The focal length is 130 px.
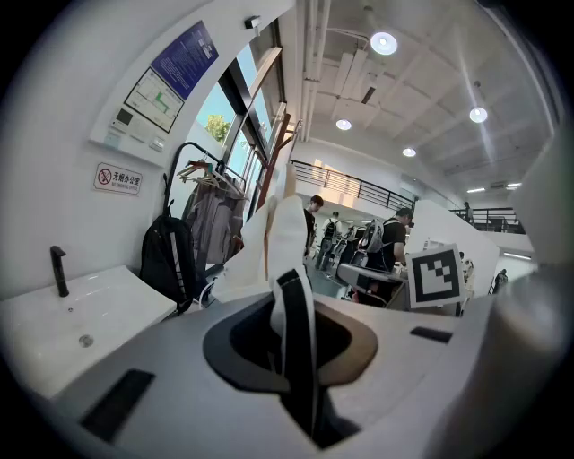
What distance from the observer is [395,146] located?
13.577ft

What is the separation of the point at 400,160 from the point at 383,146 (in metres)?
0.954

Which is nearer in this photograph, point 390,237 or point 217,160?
point 217,160

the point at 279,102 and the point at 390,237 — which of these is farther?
the point at 279,102

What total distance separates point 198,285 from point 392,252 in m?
2.196

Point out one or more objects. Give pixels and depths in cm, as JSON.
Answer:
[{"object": "garment", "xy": [212, 220], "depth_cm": 115.8}]

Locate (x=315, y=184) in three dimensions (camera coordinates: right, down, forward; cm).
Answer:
(117.1, -172.1, 517.7)

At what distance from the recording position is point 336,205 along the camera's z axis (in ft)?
17.120

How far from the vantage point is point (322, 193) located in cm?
519.3

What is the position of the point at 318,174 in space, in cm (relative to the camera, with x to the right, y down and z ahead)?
(132.7, -213.6, 515.0)

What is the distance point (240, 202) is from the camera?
123.2 centimetres

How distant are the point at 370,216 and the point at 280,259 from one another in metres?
6.198

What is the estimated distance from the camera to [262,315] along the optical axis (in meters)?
0.078

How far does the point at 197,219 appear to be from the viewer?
1107 mm

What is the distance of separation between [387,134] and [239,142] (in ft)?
18.895

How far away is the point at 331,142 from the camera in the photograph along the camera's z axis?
4794mm

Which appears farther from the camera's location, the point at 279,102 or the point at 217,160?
the point at 279,102

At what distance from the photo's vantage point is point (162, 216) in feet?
1.873
